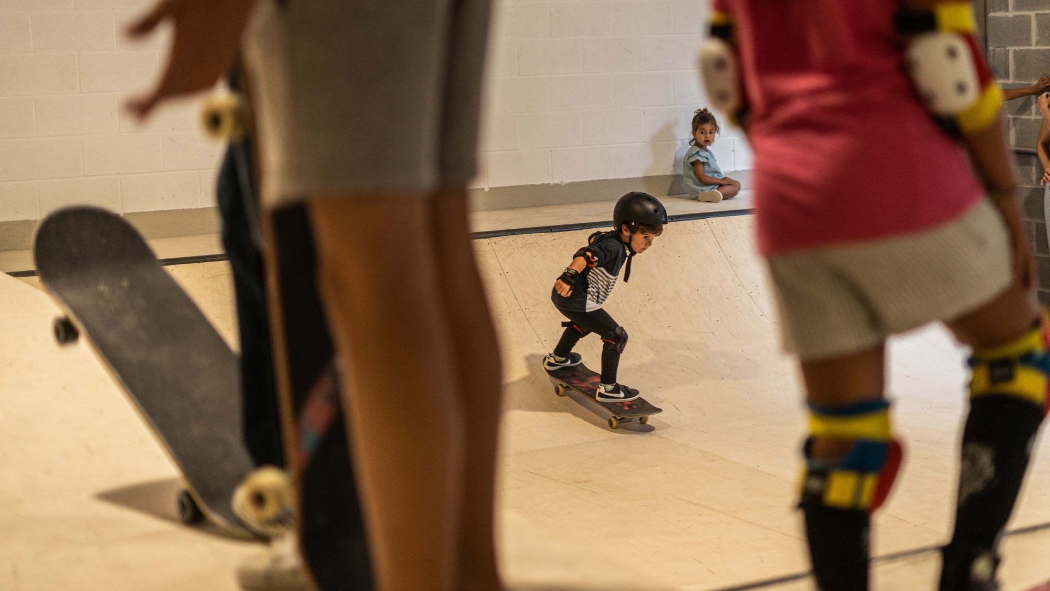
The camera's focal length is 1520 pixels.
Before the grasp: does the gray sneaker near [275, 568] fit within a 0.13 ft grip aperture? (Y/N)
N.
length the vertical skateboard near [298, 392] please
Approximately 2.8 ft.
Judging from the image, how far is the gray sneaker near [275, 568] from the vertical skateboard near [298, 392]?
Approximately 1.9 ft.
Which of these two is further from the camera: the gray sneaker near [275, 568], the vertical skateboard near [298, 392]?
The gray sneaker.
